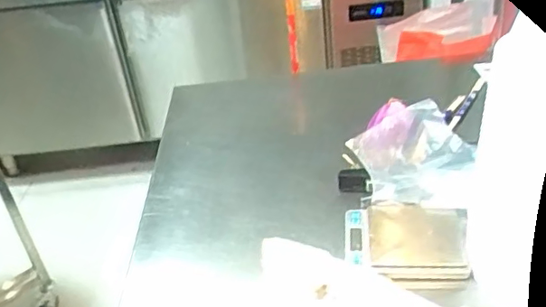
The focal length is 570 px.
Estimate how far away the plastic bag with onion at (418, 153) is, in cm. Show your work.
Edge pixels: (346, 146), (476, 146)
Real size ~ 16.2 cm
Size in pixels = 476 - 346 = 130 px
Distance = focal length * real size / size in pixels = 570 * 16.2 / 130 = 71.0 cm
